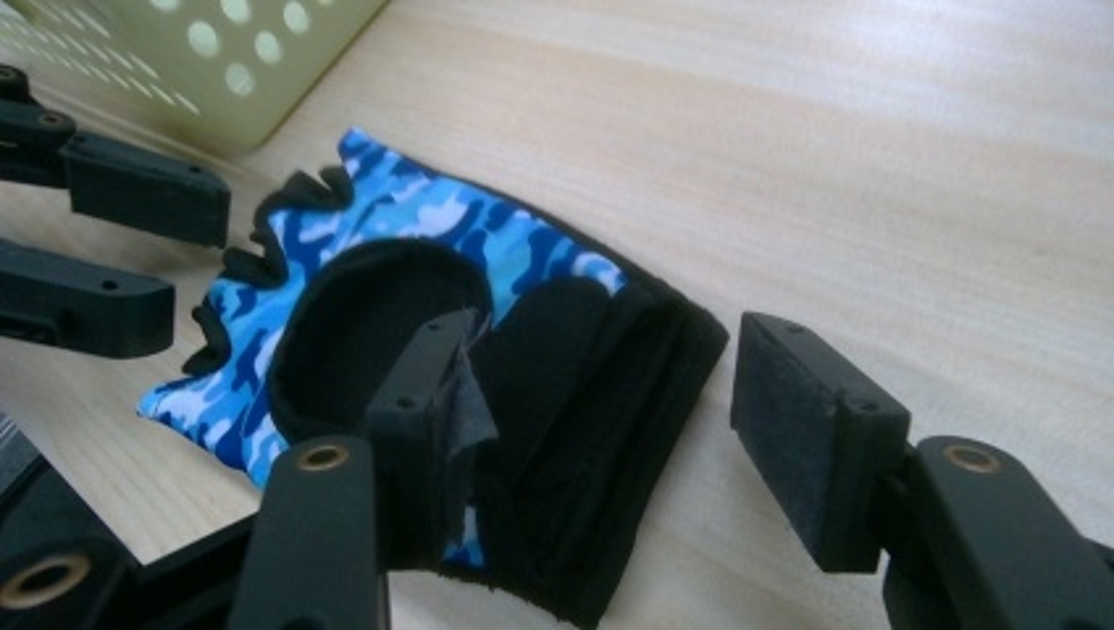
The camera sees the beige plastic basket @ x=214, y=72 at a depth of 0.178 m.
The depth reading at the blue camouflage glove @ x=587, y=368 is 0.115 m.
